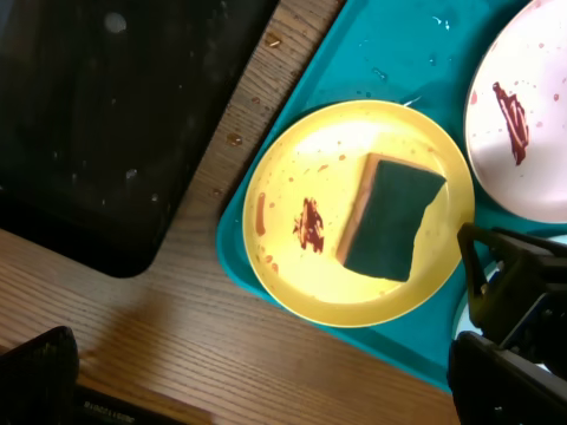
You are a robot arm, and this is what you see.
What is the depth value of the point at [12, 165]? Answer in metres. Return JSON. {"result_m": 0.282}
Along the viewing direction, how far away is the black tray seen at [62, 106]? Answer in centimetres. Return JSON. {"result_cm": 27.7}
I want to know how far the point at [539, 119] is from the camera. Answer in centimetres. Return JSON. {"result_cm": 32.0}
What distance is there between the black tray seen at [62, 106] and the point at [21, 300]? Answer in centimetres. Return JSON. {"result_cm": 16.8}
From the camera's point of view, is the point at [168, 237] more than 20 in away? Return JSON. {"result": false}
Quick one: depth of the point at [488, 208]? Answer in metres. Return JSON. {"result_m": 0.340}
